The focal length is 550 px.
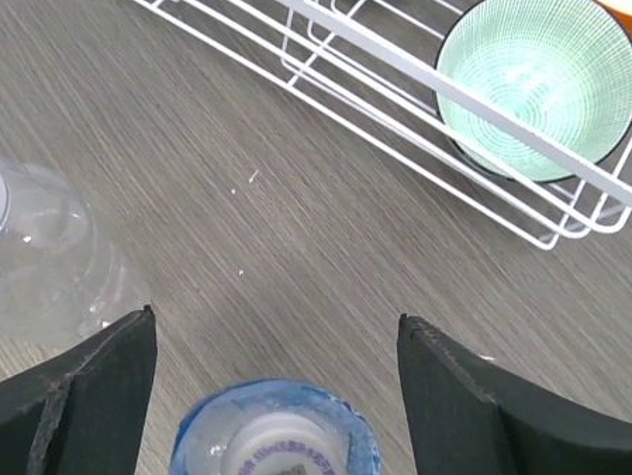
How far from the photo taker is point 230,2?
38.0 centimetres

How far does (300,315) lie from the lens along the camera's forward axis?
1.136 feet

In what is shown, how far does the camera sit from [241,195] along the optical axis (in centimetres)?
36.6

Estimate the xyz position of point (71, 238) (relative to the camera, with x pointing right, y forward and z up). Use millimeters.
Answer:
(-83, 183, 0)

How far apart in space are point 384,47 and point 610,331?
244 millimetres

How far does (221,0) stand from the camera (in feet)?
1.317

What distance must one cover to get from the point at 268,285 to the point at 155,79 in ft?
0.547

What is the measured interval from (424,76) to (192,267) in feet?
0.589

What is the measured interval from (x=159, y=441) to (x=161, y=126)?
205 mm

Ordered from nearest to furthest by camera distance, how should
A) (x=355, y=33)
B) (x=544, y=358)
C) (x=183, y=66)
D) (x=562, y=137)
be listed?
1. (x=355, y=33)
2. (x=562, y=137)
3. (x=544, y=358)
4. (x=183, y=66)

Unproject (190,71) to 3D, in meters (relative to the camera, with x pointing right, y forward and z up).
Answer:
(-0.089, 0.390, 0.117)

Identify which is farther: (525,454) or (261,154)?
(261,154)

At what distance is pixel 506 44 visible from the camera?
0.337 meters

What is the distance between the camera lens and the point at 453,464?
0.332 feet

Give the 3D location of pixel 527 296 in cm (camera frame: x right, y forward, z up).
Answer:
(13.9, 36.9, -3.9)

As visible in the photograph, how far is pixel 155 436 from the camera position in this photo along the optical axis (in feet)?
1.027

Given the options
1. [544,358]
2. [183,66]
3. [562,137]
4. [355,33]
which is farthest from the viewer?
[183,66]

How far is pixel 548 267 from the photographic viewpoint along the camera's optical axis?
37.7 centimetres

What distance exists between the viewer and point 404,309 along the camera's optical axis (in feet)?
1.167

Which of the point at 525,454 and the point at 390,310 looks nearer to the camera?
the point at 525,454

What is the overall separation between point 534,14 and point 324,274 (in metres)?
0.196

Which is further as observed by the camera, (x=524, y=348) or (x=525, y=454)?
(x=524, y=348)

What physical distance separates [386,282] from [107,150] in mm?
205
